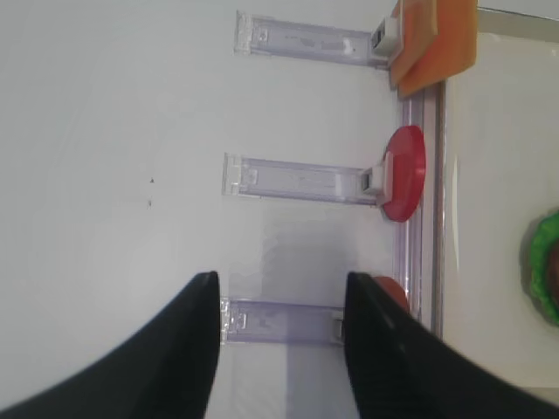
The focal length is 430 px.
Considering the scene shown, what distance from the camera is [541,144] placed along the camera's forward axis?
1.415ft

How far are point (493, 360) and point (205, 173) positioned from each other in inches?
12.38

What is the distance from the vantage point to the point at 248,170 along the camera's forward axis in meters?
0.395

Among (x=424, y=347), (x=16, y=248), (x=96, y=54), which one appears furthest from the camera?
(x=96, y=54)

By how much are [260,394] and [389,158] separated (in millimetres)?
229

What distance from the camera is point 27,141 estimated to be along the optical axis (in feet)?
1.234

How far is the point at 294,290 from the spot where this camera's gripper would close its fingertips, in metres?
0.270

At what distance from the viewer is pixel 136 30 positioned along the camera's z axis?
1.325 feet

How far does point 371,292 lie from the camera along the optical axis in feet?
0.337

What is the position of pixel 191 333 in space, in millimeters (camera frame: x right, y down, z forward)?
(-18, 29, 87)

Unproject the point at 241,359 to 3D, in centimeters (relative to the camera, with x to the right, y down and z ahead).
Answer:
(-3.4, 14.6, 37.0)

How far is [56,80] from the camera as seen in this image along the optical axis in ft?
1.271

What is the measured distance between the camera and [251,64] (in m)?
0.412

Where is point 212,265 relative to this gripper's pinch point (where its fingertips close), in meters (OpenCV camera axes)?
(-0.061, 0.039, 0.257)

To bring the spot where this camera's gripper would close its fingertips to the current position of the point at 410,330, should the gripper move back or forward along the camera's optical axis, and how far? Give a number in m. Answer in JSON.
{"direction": "back", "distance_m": 0.035}

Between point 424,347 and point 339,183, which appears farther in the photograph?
point 339,183

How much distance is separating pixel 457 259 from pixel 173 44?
1.100 ft

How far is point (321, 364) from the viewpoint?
377 millimetres

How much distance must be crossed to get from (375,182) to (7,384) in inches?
13.48

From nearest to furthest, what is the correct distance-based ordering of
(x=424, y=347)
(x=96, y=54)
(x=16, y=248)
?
1. (x=424, y=347)
2. (x=16, y=248)
3. (x=96, y=54)

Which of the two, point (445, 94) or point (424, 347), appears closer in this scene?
point (424, 347)

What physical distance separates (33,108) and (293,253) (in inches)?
10.40

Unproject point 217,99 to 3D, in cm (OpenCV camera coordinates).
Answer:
(-5.9, -8.5, 40.2)

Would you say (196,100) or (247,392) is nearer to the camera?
(247,392)

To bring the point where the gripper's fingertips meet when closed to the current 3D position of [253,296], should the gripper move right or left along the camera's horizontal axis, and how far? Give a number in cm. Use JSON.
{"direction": "left", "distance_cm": 2.5}

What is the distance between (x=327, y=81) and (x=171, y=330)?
14.37 inches

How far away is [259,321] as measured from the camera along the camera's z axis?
0.376 meters
